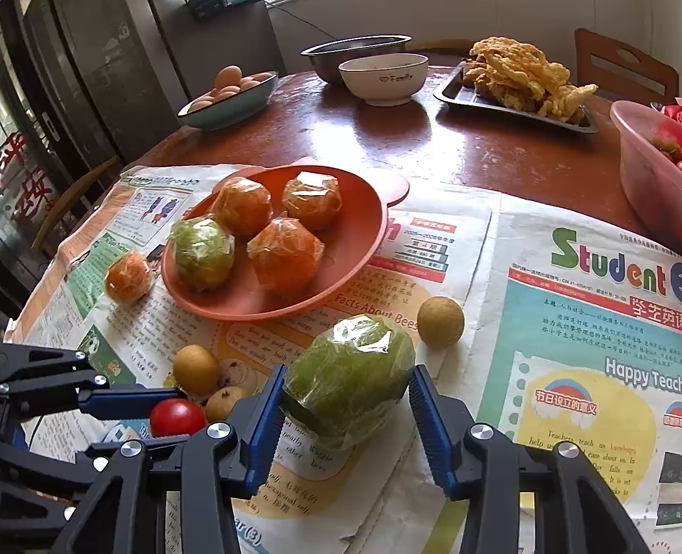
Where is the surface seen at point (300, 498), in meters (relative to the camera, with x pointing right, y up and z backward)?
(-0.018, -0.094, -0.105)

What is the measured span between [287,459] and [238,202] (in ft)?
0.51

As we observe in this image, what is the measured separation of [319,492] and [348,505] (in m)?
0.01

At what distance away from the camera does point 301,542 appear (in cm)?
9.1

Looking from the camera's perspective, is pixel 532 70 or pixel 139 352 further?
pixel 532 70

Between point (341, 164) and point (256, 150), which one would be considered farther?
point (256, 150)

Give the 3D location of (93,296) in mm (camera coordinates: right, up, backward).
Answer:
(-247, -14, -231)

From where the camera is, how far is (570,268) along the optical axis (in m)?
0.14

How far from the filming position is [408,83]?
30.4cm

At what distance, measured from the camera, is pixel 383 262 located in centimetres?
17.8

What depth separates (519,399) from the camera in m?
0.11

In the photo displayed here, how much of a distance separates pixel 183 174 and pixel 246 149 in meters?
0.08

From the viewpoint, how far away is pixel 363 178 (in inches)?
7.53

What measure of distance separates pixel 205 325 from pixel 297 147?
0.715ft

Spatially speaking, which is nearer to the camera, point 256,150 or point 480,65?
point 256,150

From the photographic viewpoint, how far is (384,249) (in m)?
0.18

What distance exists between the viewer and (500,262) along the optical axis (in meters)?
0.16

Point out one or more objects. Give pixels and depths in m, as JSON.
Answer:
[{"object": "steel bowl", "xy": [353, 50], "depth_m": 0.361}, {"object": "plastic-wrapped green citrus", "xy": [351, 375], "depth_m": 0.092}, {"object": "white bowl", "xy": [384, 79], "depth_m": 0.296}]
